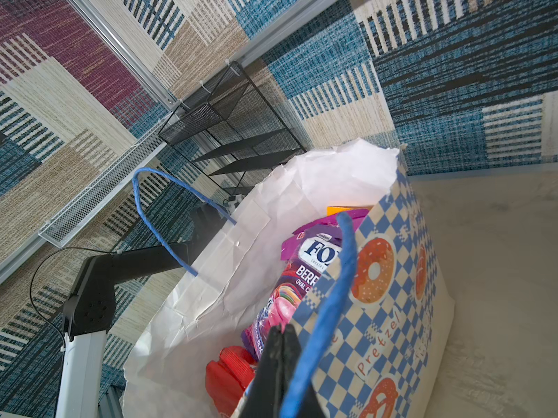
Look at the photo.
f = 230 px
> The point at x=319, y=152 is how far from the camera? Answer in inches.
10.7 inches
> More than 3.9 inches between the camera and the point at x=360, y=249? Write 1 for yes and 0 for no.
1
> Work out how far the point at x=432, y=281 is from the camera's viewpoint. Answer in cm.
23.7 centimetres
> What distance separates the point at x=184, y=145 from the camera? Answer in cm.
84.6 centimetres
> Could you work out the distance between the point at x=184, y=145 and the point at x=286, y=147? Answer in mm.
400 millimetres
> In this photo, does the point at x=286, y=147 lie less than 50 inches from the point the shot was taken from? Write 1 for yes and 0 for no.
1
